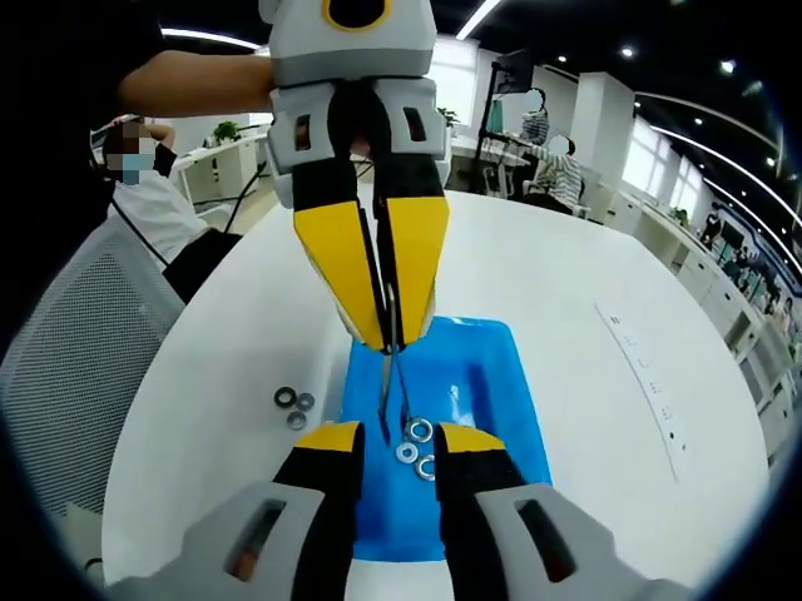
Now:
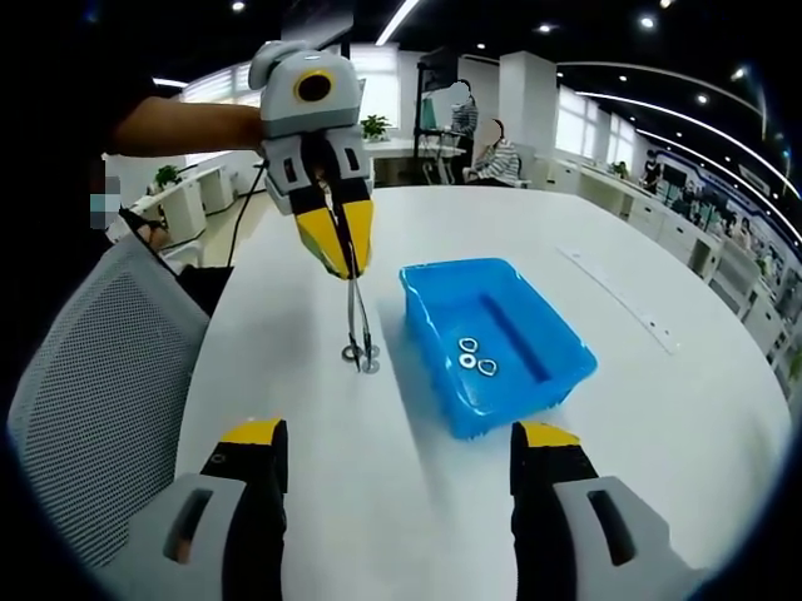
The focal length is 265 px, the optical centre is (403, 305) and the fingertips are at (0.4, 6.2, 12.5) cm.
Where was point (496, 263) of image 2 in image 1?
[497, 328]
